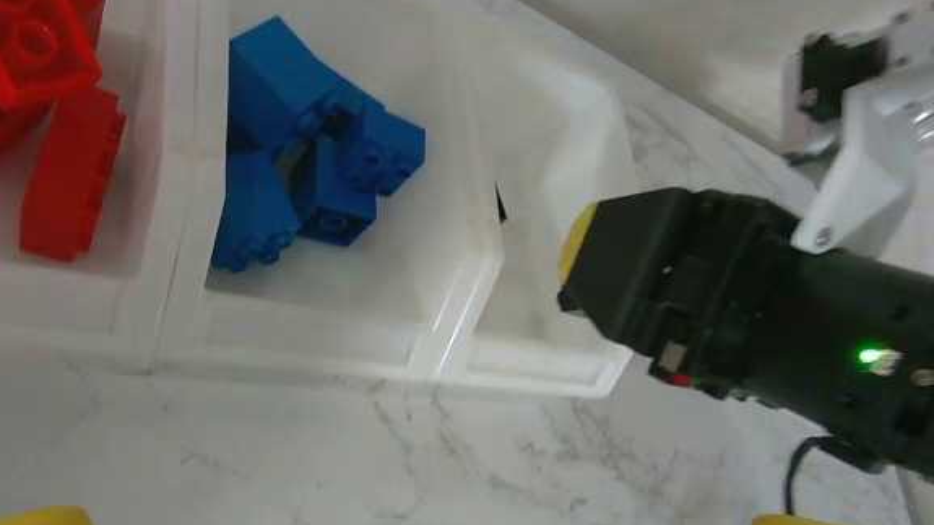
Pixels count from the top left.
Ignore everything else; how wide is the blue brick near [379, 147]? [cm]
3.6
Depth of the blue brick near [379, 147] from the viewer? [cm]
27.9
Report the depth value at the blue lego near [260, 223]. [cm]
26.9
